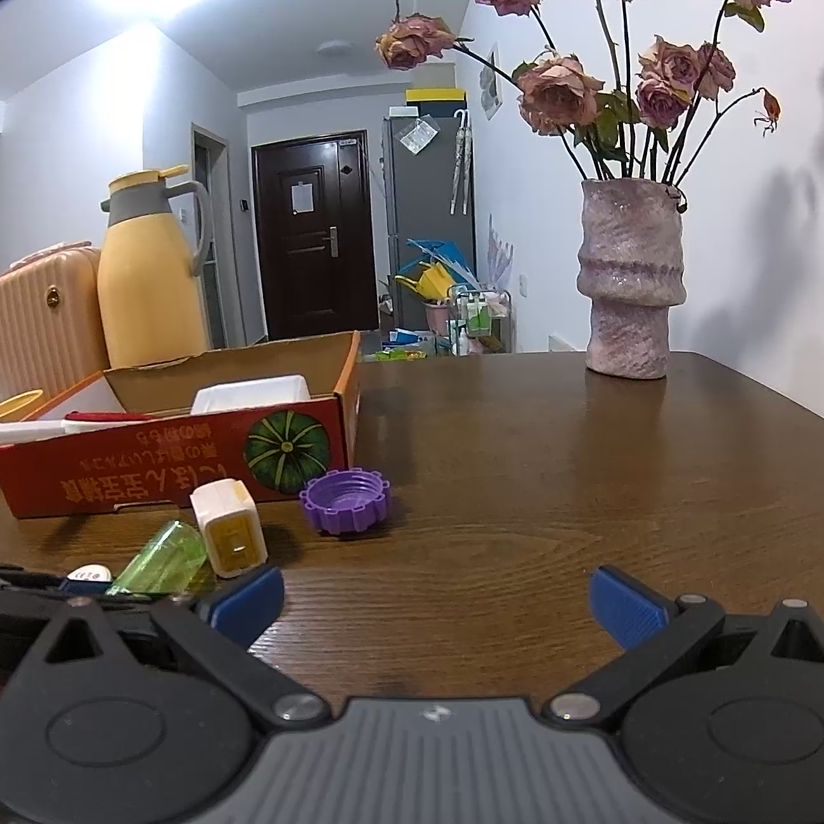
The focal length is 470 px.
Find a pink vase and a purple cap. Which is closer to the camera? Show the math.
Pink vase: pixel (632, 253), depth ≈ 45.6 cm
Purple cap: pixel (361, 496), depth ≈ 28.9 cm
Compare the depths: 28.9 < 45.6
Closer: purple cap
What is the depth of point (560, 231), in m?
1.326
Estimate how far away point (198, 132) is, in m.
2.600
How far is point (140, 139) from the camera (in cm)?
187.2
